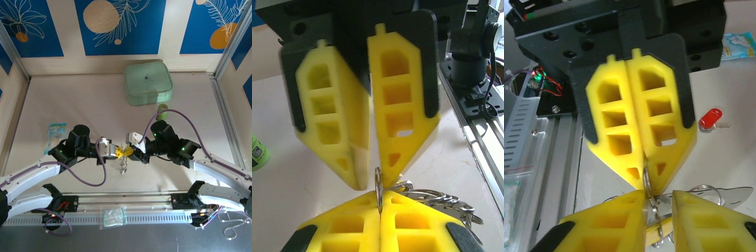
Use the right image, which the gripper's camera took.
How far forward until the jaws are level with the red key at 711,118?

24.6 cm

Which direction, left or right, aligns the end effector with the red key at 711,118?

Right

